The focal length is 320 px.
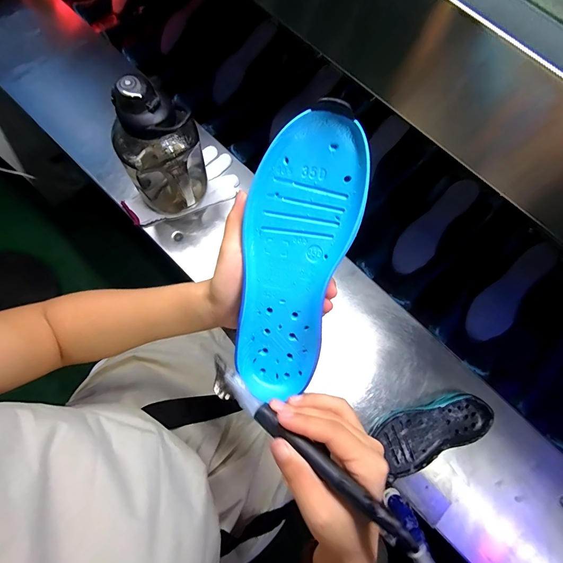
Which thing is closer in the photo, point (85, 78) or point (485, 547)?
point (485, 547)

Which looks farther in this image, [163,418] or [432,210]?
[432,210]

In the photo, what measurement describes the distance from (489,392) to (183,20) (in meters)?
1.05

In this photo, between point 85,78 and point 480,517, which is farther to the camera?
point 85,78

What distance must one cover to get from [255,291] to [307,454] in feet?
0.43

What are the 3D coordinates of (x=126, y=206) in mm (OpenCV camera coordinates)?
(-289, -140, 594)

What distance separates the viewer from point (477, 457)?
53.1 centimetres

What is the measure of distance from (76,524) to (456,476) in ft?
1.80

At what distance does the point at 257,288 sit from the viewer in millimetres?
278

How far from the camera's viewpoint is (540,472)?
0.53 metres

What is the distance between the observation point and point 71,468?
0.685ft

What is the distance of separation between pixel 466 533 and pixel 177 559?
494 mm

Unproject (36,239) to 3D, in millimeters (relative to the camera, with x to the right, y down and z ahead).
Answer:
(-978, -169, 1275)

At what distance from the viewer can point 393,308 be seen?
1.925 ft

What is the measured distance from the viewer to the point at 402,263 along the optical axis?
65.8 centimetres

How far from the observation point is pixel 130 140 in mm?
486

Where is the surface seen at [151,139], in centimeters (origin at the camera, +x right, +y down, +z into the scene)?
(-17.9, -19.6, 43.9)

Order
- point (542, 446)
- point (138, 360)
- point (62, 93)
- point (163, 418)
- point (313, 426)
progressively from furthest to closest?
point (62, 93)
point (542, 446)
point (138, 360)
point (163, 418)
point (313, 426)

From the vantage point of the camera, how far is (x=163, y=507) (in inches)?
9.24

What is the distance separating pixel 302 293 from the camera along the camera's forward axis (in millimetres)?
277

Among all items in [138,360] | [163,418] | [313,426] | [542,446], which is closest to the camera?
[313,426]

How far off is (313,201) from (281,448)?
0.607 ft

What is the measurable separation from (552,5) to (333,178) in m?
0.20
